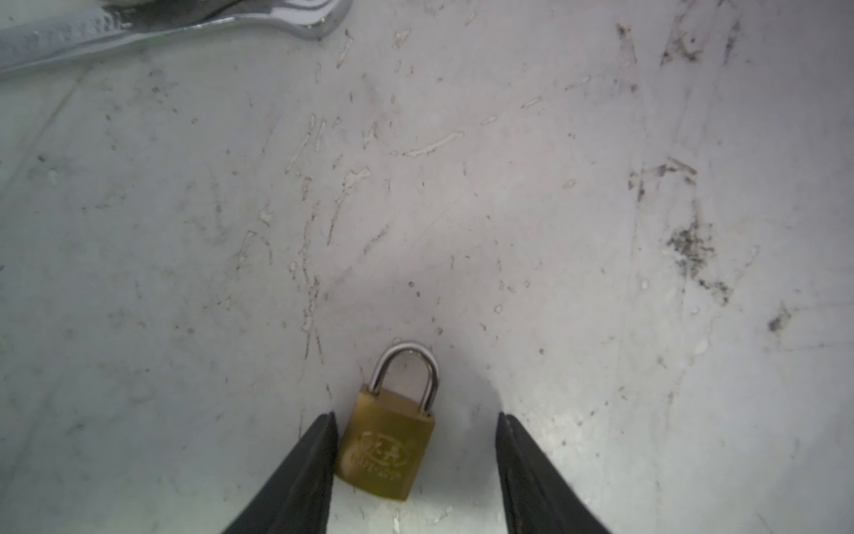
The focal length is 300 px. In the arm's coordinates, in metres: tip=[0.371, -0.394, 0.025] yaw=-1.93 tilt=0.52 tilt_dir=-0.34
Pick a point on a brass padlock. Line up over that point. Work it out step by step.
Brass padlock: pixel (389, 427)
Going straight down, the gripper lands at: (417, 436)
Error right in the picture ≈ -0.008 m
Error up in the picture ≈ 0.005 m
Picture right, in the arm's axes = (cos(yaw), sin(yaw)) = (cos(-1.93), sin(-1.93)) = (-0.352, -0.936)
Picture up, in the arm's axes = (-sin(yaw), cos(yaw)) = (0.936, -0.352)
Move = error right * picture right + error up * picture up = -0.008 * (-0.352, -0.936) + 0.005 * (0.936, -0.352) = (0.007, 0.006) m
Target = tip + move = (0.371, -0.394) + (0.007, 0.006) = (0.378, -0.388) m
Distance to move = sqrt(0.007^2 + 0.006^2) = 0.009 m
Already lined up (within 0.02 m)? 0.009 < 0.02, so yes
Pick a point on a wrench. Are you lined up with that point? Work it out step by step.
Wrench: pixel (96, 30)
Going straight down, the gripper lands at: (417, 436)
Error right in the picture ≈ -0.102 m
Error up in the picture ≈ 0.121 m
Picture right, in the arm's axes = (cos(yaw), sin(yaw)) = (cos(-1.93), sin(-1.93)) = (-0.352, -0.936)
Picture up, in the arm's axes = (-sin(yaw), cos(yaw)) = (0.936, -0.352)
Move = error right * picture right + error up * picture up = -0.102 * (-0.352, -0.936) + 0.121 * (0.936, -0.352) = (0.149, 0.053) m
Target = tip + move = (0.371, -0.394) + (0.149, 0.053) = (0.520, -0.341) m
Distance to move = sqrt(0.149^2 + 0.053^2) = 0.158 m
Lined up (within 0.02 m)? 0.158 >= 0.02, so no
